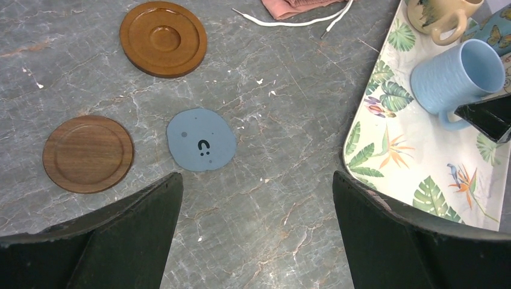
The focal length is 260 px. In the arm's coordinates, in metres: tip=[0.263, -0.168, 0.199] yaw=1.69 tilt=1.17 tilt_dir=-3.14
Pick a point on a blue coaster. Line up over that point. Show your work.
Blue coaster: at (201, 138)
Spot straight below the gripper: (216, 199)
Offset right in the image ~ -0.023 m
Offset up in the image ~ 0.077 m
Image right, in the arm's axes = (cos(yaw), sin(yaw)) = (cos(1.69), sin(1.69)) = (-0.119, 0.993)
Image up, in the arm's axes = (-sin(yaw), cos(yaw)) = (-0.993, -0.119)
Move = offset right * image right + offset up * image up = -0.023 * (-0.119, 0.993) + 0.077 * (-0.993, -0.119) = (-0.074, -0.032) m
Target = tip + move = (0.263, -0.168) + (-0.074, -0.032) = (0.189, -0.200) m
Length of the move = sqrt((-0.074)**2 + (-0.032)**2) = 0.081 m
Lined up to begin with (within 0.02 m)? 0.081 >= 0.02, so no
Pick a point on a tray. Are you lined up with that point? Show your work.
Tray: at (435, 168)
Spot straight below the gripper: (216, 199)
Offset right in the image ~ 0.357 m
Offset up in the image ~ 0.056 m
Image right, in the arm's axes = (cos(yaw), sin(yaw)) = (cos(1.69), sin(1.69)) = (-0.119, 0.993)
Image up, in the arm's axes = (-sin(yaw), cos(yaw)) = (-0.993, -0.119)
Move = offset right * image right + offset up * image up = 0.357 * (-0.119, 0.993) + 0.056 * (-0.993, -0.119) = (-0.098, 0.348) m
Target = tip + move = (0.263, -0.168) + (-0.098, 0.348) = (0.165, 0.180) m
Length of the move = sqrt((-0.098)**2 + 0.348**2) = 0.362 m
Lined up (within 0.02 m)? 0.362 >= 0.02, so no
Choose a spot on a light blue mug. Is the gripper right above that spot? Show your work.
Light blue mug: at (462, 75)
Spot straight below the gripper: (216, 199)
Offset right in the image ~ 0.367 m
Offset up in the image ~ 0.192 m
Image right, in the arm's axes = (cos(yaw), sin(yaw)) = (cos(1.69), sin(1.69)) = (-0.119, 0.993)
Image up, in the arm's axes = (-sin(yaw), cos(yaw)) = (-0.993, -0.119)
Move = offset right * image right + offset up * image up = 0.367 * (-0.119, 0.993) + 0.192 * (-0.993, -0.119) = (-0.234, 0.342) m
Target = tip + move = (0.263, -0.168) + (-0.234, 0.342) = (0.029, 0.174) m
Length of the move = sqrt((-0.234)**2 + 0.342**2) = 0.414 m
Lined up (within 0.02 m)? 0.414 >= 0.02, so no
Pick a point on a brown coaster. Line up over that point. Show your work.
Brown coaster: at (162, 33)
Spot straight below the gripper: (216, 199)
Offset right in the image ~ -0.083 m
Offset up in the image ~ 0.216 m
Image right, in the arm's axes = (cos(yaw), sin(yaw)) = (cos(1.69), sin(1.69)) = (-0.119, 0.993)
Image up, in the arm's axes = (-sin(yaw), cos(yaw)) = (-0.993, -0.119)
Move = offset right * image right + offset up * image up = -0.083 * (-0.119, 0.993) + 0.216 * (-0.993, -0.119) = (-0.205, -0.108) m
Target = tip + move = (0.263, -0.168) + (-0.205, -0.108) = (0.058, -0.276) m
Length of the move = sqrt((-0.205)**2 + (-0.108)**2) = 0.232 m
Lined up to begin with (within 0.02 m)? 0.232 >= 0.02, so no
